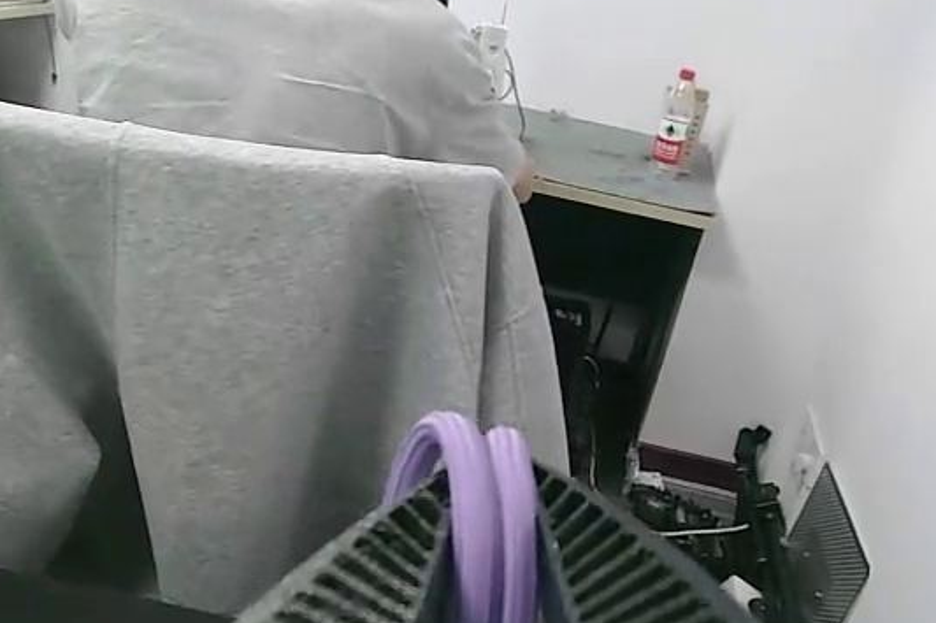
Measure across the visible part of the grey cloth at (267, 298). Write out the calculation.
True span: about 31.3 cm
Edge pixels: (115, 360), (513, 199)
Span in pixels = sqrt((513 - 115)^2 + (360 - 199)^2) = 429 px
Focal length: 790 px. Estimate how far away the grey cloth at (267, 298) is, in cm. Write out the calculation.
Depth = focal length * true span / span in pixels = 790 * 31.3 / 429 = 57.6 cm
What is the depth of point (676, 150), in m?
1.672
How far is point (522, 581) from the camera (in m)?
0.111
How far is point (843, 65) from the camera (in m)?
1.481
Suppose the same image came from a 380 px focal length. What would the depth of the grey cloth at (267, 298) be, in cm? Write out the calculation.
Depth = focal length * true span / span in pixels = 380 * 31.3 / 429 = 27.7 cm
